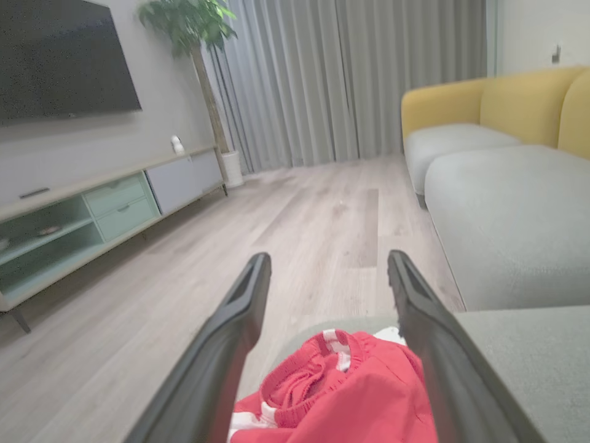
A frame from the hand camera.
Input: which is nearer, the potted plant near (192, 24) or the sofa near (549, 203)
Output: sofa
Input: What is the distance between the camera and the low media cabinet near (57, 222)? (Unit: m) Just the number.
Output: 1.75
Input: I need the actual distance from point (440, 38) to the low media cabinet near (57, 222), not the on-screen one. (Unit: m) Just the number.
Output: 3.72
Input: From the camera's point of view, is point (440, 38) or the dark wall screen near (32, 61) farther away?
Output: point (440, 38)
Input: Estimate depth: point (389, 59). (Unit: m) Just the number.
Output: 3.30
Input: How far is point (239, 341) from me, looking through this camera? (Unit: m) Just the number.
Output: 0.08
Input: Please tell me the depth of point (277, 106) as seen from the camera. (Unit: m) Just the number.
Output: 3.80
